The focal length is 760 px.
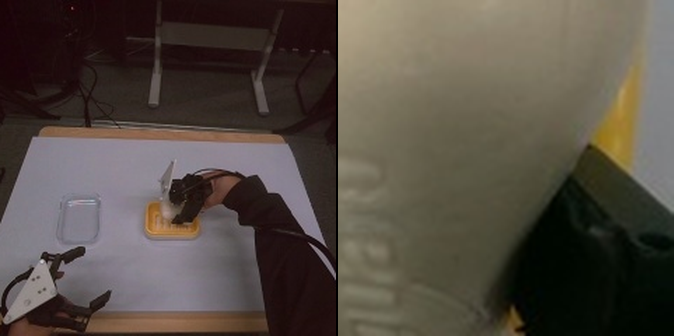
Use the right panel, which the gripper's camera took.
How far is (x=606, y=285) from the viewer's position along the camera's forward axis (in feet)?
0.261

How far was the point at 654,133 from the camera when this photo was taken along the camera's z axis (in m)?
0.178

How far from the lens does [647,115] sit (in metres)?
0.177

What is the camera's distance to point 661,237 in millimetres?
81

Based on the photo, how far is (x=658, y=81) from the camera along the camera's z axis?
178 millimetres

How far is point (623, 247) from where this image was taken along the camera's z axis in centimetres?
8.0
